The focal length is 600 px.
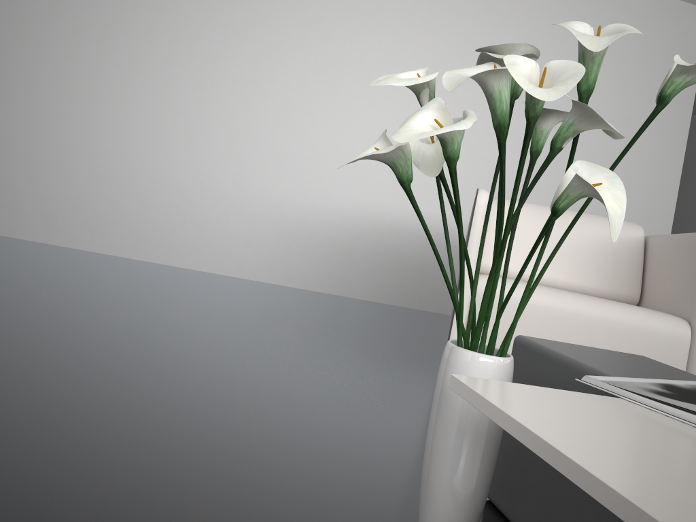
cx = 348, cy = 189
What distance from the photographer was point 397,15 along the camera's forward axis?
384 centimetres

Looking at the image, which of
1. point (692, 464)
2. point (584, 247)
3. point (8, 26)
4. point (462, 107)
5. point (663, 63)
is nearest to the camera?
point (692, 464)

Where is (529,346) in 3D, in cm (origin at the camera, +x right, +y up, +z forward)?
(33, -29, 110)

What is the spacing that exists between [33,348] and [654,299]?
203 centimetres

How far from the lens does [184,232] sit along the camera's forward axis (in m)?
3.55

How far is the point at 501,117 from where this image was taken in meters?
0.85

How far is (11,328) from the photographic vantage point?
161 centimetres

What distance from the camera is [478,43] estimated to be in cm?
396

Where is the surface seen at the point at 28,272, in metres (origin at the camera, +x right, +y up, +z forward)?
(-1.30, -0.34, 2.44)

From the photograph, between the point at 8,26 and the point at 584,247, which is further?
the point at 8,26

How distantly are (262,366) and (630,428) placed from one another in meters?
1.29

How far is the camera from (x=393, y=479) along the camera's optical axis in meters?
1.14

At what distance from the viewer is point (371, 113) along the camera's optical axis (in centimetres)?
380

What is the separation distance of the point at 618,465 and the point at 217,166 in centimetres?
329

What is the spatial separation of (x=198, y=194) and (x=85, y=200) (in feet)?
2.06

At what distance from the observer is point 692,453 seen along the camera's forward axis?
558 millimetres

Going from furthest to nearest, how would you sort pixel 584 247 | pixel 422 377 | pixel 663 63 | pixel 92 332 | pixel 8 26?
1. pixel 663 63
2. pixel 8 26
3. pixel 584 247
4. pixel 422 377
5. pixel 92 332

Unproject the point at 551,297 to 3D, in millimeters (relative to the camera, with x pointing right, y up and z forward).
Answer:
(637, -339, 1874)

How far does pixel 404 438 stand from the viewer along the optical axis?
1382 millimetres

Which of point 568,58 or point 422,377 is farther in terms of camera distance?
point 568,58

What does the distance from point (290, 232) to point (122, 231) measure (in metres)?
0.98

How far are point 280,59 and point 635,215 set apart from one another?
268 centimetres

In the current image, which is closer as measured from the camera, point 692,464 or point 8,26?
point 692,464
